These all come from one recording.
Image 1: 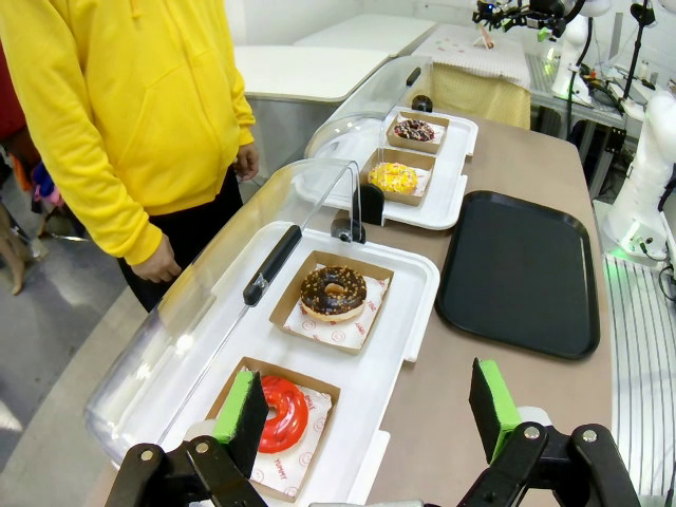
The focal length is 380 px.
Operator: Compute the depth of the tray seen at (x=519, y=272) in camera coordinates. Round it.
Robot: 58 centimetres
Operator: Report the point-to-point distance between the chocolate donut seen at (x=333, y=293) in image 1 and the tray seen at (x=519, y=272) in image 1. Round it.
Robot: 31 centimetres
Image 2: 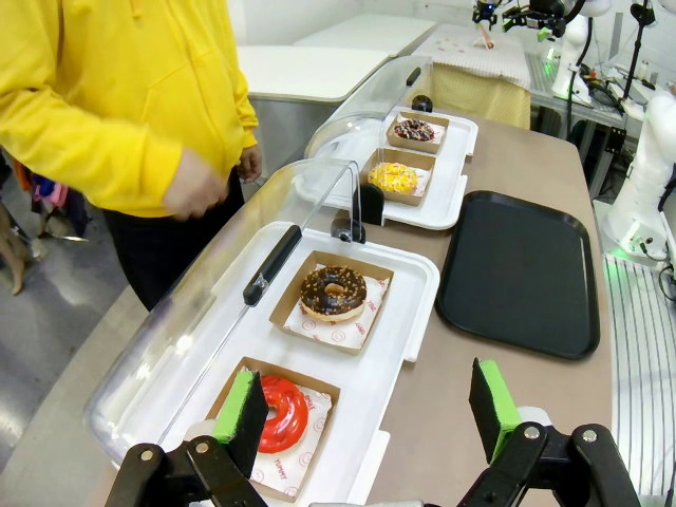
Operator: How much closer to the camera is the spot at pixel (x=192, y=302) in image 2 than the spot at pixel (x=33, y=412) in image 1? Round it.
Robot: 73 centimetres
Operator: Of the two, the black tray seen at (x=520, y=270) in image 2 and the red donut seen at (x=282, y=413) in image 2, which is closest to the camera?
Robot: the red donut
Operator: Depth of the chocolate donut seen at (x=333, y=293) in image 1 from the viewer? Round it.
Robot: 53 centimetres
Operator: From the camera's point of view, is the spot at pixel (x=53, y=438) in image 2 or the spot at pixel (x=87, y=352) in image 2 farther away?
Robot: the spot at pixel (x=87, y=352) in image 2
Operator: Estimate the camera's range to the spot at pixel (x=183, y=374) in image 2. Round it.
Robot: 46 centimetres
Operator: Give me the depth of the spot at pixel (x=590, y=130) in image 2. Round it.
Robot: 131 centimetres
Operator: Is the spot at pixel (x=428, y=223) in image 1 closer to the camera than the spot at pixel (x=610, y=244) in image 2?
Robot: yes
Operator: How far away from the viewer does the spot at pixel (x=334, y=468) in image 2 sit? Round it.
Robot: 38 centimetres
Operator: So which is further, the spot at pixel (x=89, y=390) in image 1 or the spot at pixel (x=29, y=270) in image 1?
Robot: the spot at pixel (x=29, y=270) in image 1
